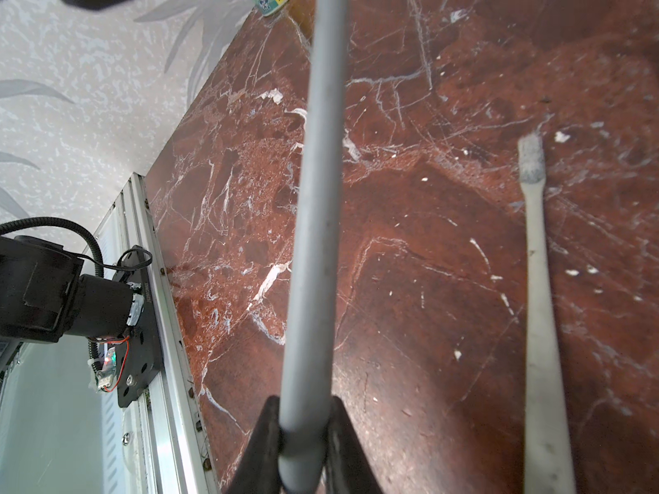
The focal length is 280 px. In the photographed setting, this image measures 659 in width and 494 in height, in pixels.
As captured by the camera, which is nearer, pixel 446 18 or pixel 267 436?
pixel 267 436

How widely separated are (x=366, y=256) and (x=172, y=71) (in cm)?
51.2

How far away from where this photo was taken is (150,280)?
33.5 cm

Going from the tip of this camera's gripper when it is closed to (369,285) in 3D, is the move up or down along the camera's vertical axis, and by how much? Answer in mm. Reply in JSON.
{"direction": "up", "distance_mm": 28}

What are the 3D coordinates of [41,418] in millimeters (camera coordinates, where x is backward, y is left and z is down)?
(-385, 449, 251)

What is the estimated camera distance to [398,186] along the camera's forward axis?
0.192 m

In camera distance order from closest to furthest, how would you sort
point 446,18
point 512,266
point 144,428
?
1. point 512,266
2. point 446,18
3. point 144,428

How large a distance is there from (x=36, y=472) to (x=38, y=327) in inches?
11.37

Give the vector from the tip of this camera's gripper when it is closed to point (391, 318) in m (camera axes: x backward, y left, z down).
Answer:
(-0.071, -0.045, -0.012)

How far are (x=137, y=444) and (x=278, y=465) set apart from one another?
0.276 metres

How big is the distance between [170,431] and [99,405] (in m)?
0.158

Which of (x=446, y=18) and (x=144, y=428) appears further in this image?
(x=144, y=428)

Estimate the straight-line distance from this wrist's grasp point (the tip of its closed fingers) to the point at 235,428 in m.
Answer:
0.139

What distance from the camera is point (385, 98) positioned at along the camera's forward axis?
0.734ft

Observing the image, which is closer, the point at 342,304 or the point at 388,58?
the point at 342,304

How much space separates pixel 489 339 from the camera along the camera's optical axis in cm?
14.0

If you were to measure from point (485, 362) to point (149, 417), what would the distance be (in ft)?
0.961

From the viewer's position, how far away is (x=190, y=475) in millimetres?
204

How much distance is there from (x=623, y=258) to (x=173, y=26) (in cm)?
60.4

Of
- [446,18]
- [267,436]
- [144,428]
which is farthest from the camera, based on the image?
[144,428]

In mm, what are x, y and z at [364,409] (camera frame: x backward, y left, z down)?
(-157, -19, 84)

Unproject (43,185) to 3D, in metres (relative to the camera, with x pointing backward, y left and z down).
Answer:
(-0.450, 0.517, -0.104)

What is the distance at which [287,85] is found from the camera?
30.9cm

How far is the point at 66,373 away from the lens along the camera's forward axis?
0.385 meters

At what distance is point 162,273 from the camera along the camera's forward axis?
0.336m

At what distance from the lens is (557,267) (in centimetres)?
13.6

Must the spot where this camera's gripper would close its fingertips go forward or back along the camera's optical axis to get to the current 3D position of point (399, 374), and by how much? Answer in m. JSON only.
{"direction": "forward", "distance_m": 0.060}
